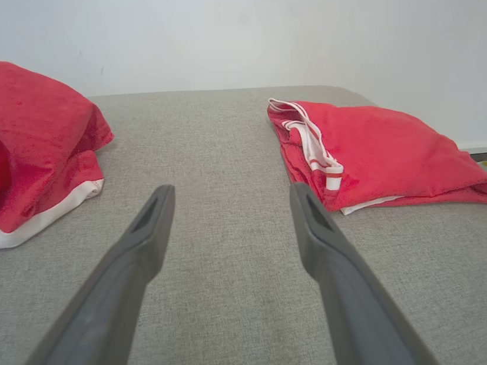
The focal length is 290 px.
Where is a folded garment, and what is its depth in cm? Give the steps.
Pixel: (384, 150)
Edge pixels: (282, 154), (482, 169)
Span in the image = √((482 − 282)² + (169 − 154)²) = 201 px
Physical span ≈ 19.1 cm
Distance from the camera = focal length × physical span / span in the image = 290 × 19.1 / 201 = 27.6 cm
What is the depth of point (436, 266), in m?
0.21
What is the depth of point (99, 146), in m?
0.29
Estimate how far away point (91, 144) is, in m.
0.28
